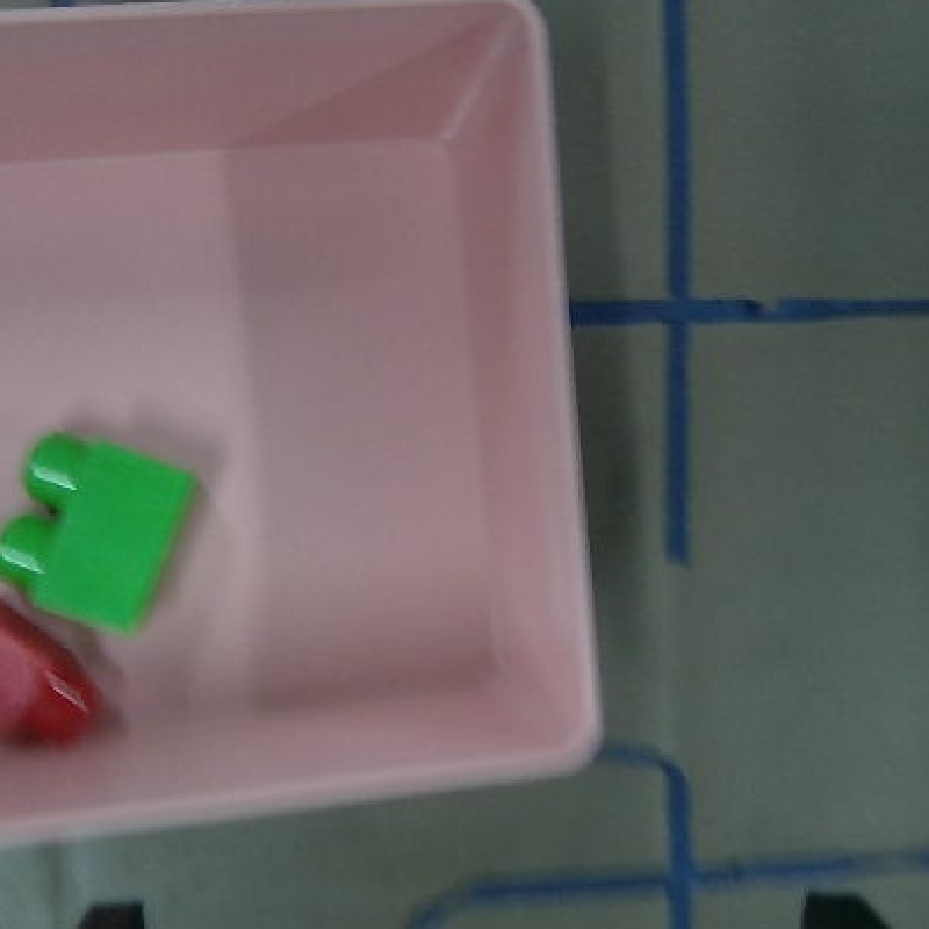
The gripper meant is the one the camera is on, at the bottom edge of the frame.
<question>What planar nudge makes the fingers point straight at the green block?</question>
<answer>Left by 11.9 cm / up by 2.3 cm.</answer>
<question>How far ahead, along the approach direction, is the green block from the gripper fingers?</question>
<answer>22.4 cm.</answer>
